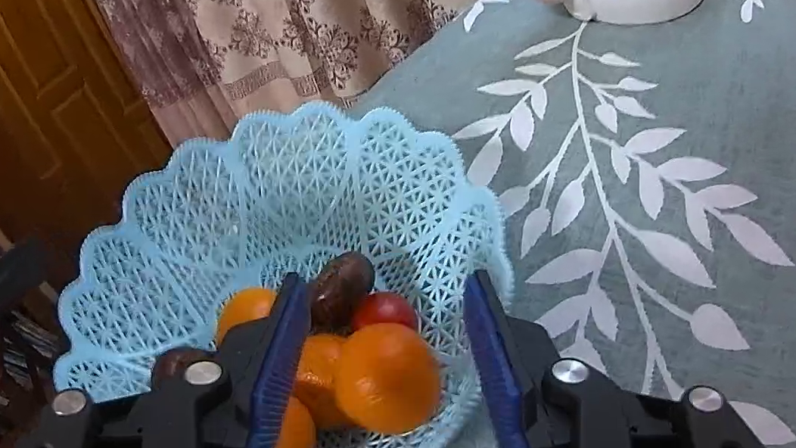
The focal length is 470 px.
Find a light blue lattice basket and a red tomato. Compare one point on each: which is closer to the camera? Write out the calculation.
Light blue lattice basket: pixel (308, 186), depth ≈ 26.6 cm
Red tomato: pixel (380, 309), depth ≈ 18.7 cm
Comparison: 18.7 < 26.6
Closer to the camera: red tomato
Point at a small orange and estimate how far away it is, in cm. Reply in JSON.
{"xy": [388, 374], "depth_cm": 13.9}
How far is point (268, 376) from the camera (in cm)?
8.0
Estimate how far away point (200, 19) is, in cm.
110.1
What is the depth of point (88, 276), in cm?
20.8
